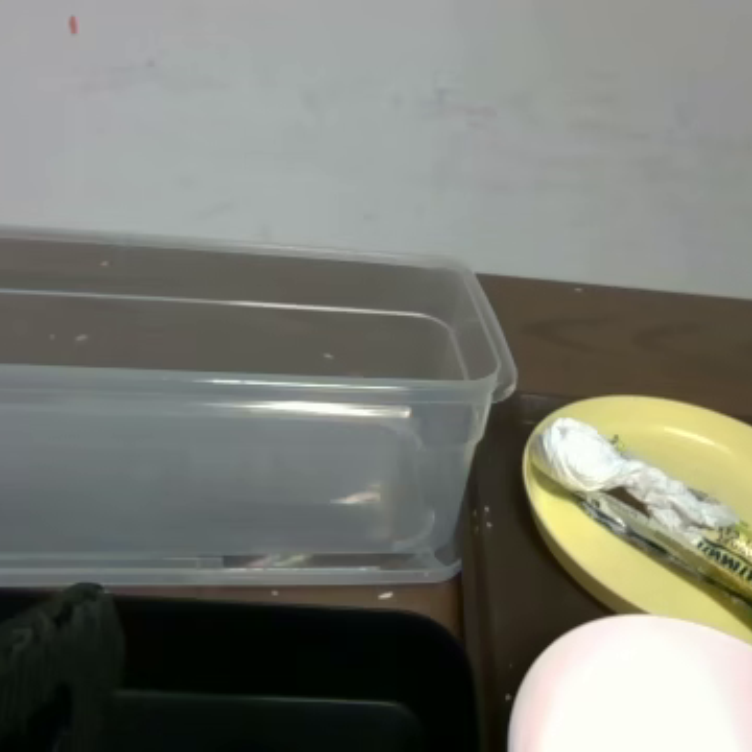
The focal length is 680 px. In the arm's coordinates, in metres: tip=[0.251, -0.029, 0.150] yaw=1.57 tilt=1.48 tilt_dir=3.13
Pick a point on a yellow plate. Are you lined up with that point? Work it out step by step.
Yellow plate: pixel (725, 458)
Going straight down, the gripper lands: below the picture
Offset right in the picture ≈ 0.201 m
Offset up in the picture ≈ 0.260 m
Picture right, in the arm's axes = (cos(yaw), sin(yaw)) = (cos(1.57), sin(1.57)) = (0.001, 1.000)
Picture up, in the arm's axes = (-sin(yaw), cos(yaw)) = (-1.000, 0.001)
Move = offset right × picture right + offset up × picture up = 0.201 × (0.001, 1.000) + 0.260 × (-1.000, 0.001) = (-0.260, 0.201) m
New position = tip + move = (0.251, -0.029) + (-0.260, 0.201) = (-0.009, 0.172) m
Distance to move = √((-0.260)² + 0.201²) = 0.329 m
Lined up (within 0.02 m)? 0.329 ≥ 0.02, so no
